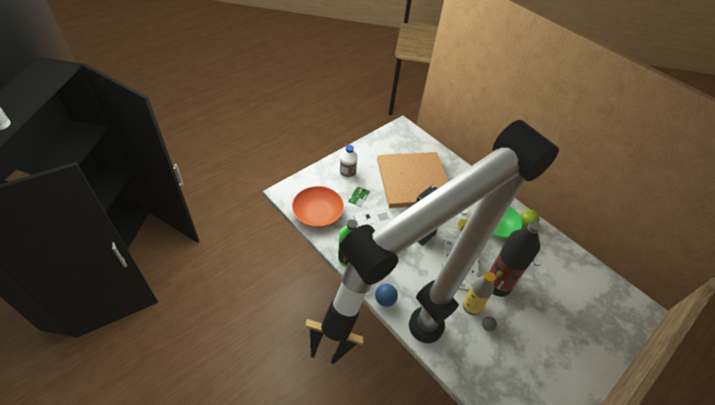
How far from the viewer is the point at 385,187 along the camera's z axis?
1592 mm

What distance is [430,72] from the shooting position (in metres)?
1.837

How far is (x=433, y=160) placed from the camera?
170.0cm

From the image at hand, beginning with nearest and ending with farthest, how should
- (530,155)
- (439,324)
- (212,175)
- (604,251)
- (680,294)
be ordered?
(530,155)
(439,324)
(680,294)
(604,251)
(212,175)

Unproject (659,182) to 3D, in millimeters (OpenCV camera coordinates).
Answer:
(917, -60, 1337)

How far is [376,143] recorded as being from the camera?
1778 millimetres

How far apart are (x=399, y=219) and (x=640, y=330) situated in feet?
3.290

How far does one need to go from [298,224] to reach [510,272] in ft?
2.258

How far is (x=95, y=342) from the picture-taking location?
6.145ft

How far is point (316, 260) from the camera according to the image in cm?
221.3

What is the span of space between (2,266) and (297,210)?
971 mm

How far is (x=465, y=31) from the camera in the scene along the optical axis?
63.30 inches

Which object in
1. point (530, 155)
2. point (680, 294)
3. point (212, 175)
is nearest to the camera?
point (530, 155)

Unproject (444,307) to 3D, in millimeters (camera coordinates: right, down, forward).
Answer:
(221, 265, 1114)

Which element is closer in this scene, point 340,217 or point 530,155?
point 530,155

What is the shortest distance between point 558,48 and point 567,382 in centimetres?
99.1

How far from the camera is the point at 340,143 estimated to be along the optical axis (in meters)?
2.778

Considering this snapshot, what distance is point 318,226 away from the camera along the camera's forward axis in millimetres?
1454

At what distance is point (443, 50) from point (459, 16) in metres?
0.155

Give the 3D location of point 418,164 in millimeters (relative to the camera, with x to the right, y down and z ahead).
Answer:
(233, -143, 1679)

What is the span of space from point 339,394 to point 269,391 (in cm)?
28.6

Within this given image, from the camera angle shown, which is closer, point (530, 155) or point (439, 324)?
point (530, 155)
